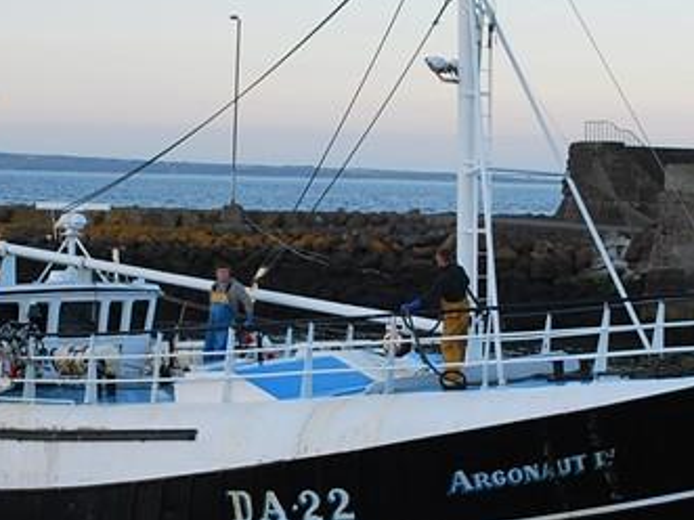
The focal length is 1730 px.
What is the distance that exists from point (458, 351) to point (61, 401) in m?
3.85

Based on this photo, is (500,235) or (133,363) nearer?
(133,363)

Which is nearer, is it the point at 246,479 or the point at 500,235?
the point at 246,479

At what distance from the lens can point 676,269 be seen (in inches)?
1875

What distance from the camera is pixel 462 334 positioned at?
50.0ft

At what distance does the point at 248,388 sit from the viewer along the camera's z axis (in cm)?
1524

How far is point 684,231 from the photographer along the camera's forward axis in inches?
1888

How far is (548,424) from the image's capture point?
13925 millimetres

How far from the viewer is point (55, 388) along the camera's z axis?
678 inches

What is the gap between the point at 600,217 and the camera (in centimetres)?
5677

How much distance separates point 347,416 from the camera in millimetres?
14455

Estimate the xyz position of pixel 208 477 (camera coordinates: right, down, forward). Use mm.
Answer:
(-1187, 1859, 14789)

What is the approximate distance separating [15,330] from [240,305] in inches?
90.0

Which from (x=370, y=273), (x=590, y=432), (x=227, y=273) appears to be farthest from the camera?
(x=370, y=273)

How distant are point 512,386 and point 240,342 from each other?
4871 millimetres

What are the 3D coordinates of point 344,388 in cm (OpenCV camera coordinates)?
(-2, 115, 1550)

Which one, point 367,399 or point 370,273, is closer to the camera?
point 367,399

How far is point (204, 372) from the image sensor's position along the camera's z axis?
16159mm

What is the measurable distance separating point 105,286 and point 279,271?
3358cm

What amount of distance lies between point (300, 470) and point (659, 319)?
331cm

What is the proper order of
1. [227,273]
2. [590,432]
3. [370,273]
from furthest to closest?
[370,273] → [227,273] → [590,432]

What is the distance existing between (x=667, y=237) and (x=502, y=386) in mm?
34936

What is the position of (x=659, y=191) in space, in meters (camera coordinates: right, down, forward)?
(9.64, -2.11, 53.81)
